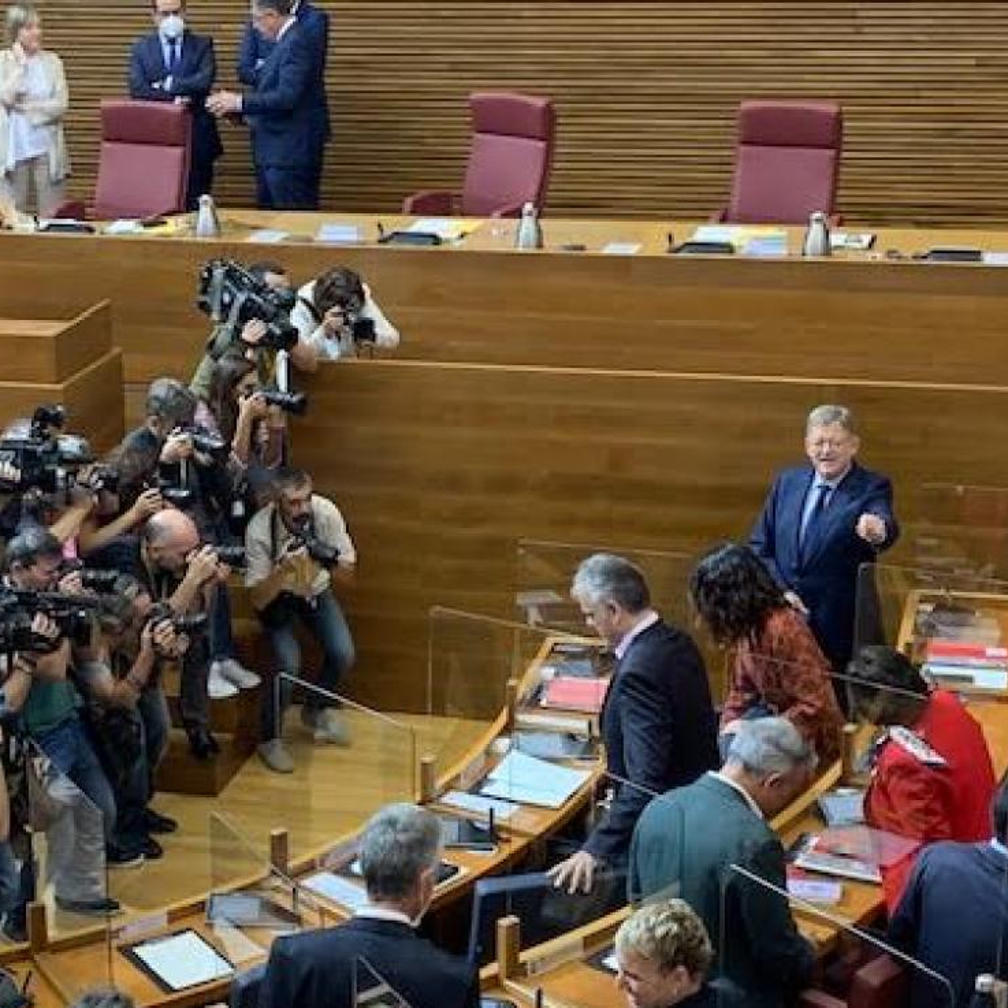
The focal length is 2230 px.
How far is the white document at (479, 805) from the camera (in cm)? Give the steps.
Edge pixels: (440, 797), (512, 815)
Real size ≈ 19.2 cm
Size in the image = sqrt((512 - 440)^2 + (815 - 797)^2) = 74 px
Distance from the camera = focal length * real size / size in the image = 2230 * 19.2 / 74 = 578.6 cm
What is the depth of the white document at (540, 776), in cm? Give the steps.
Edge pixels: (478, 791), (588, 774)
Real size ≈ 29.4 cm
Size in the image = sqrt((588 - 478)^2 + (791 - 774)^2) = 111 px
Distance from the camera = focal length * real size / size in the image = 2230 * 29.4 / 111 = 590.6 cm
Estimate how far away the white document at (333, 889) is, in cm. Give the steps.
Edge pixels: (303, 879), (366, 904)
Real size ≈ 15.8 cm
Size in the image = sqrt((366 - 303)^2 + (904 - 879)^2) = 68 px
Distance from the camera = focal length * real size / size in the image = 2230 * 15.8 / 68 = 518.1 cm
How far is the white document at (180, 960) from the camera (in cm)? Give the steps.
Edge pixels: (127, 951), (235, 973)
Real size ≈ 24.0 cm
Size in the image = sqrt((235 - 127)^2 + (973 - 951)^2) = 110 px
Distance from the camera = focal length * real size / size in the image = 2230 * 24.0 / 110 = 486.5 cm
